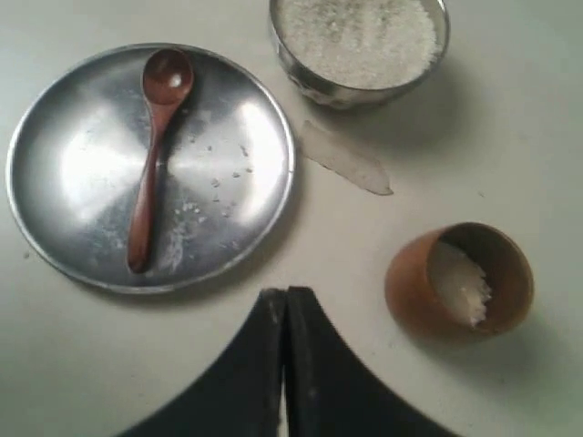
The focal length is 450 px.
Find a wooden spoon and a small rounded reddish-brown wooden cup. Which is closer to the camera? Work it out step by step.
Wooden spoon: pixel (168, 76), depth ≈ 35.5 cm
Small rounded reddish-brown wooden cup: pixel (414, 302), depth ≈ 26.8 cm
Depths: 26.8 < 35.5
Closer to the camera: small rounded reddish-brown wooden cup
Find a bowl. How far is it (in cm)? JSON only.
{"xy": [329, 93], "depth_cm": 32.1}
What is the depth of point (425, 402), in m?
0.304
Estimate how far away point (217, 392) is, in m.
0.070
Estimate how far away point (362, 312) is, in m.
0.321
